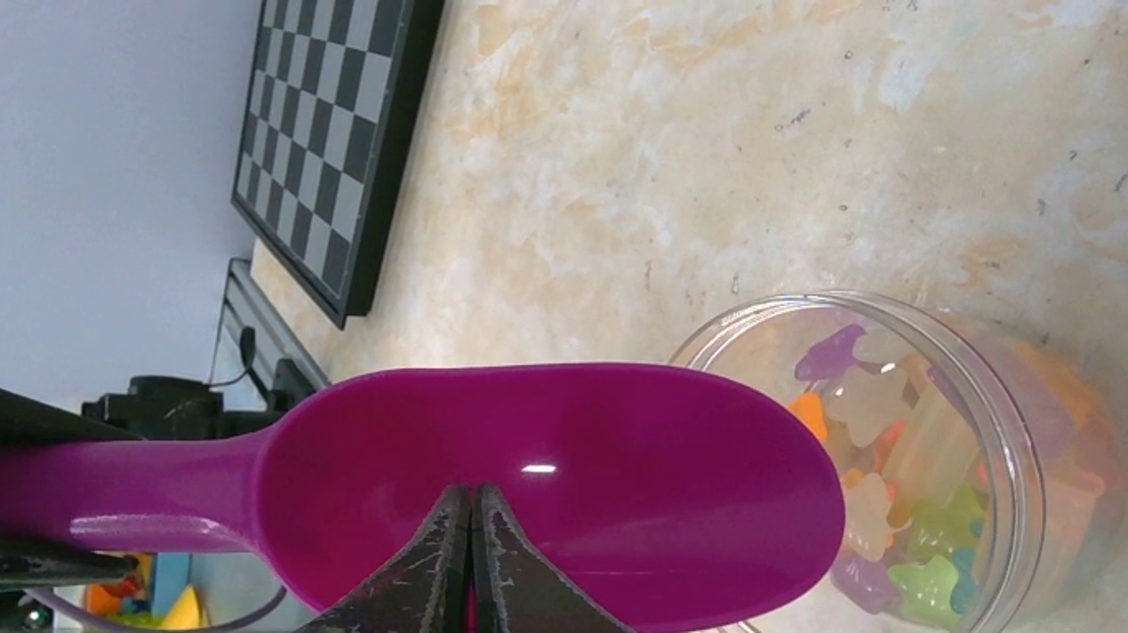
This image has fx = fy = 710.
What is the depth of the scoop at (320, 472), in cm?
14.5
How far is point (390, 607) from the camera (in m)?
0.084
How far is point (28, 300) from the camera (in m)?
0.644
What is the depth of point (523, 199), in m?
0.326
